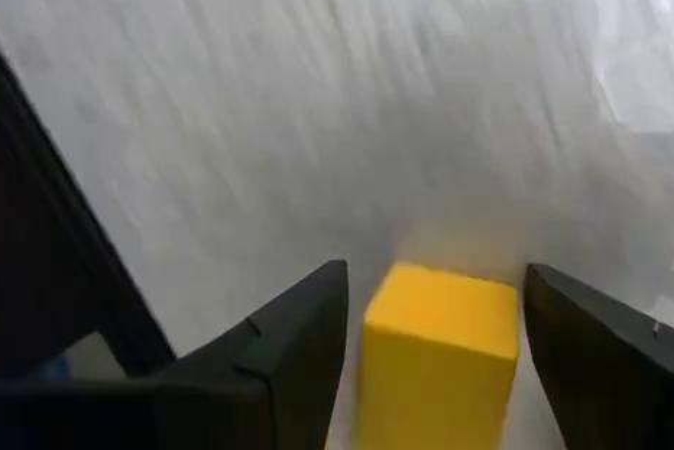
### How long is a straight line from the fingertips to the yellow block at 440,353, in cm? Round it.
Roughly 2 cm

